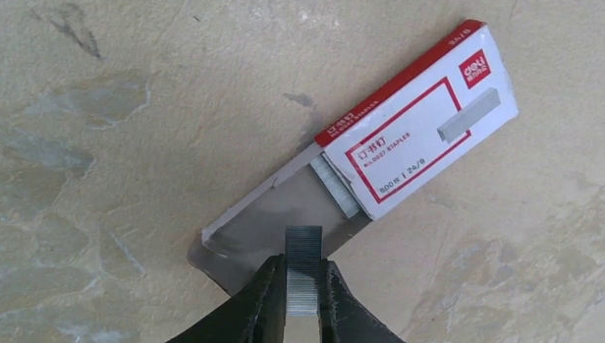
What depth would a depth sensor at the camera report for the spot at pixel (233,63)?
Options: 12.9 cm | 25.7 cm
12.9 cm

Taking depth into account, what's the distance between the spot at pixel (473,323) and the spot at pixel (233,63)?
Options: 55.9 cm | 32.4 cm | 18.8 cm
18.8 cm

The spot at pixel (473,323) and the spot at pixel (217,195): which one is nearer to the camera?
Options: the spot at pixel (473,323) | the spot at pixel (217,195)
the spot at pixel (217,195)

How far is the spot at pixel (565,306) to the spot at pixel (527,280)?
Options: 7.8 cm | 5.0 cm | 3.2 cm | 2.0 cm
5.0 cm

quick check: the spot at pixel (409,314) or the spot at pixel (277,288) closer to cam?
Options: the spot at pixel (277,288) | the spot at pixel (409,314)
the spot at pixel (277,288)

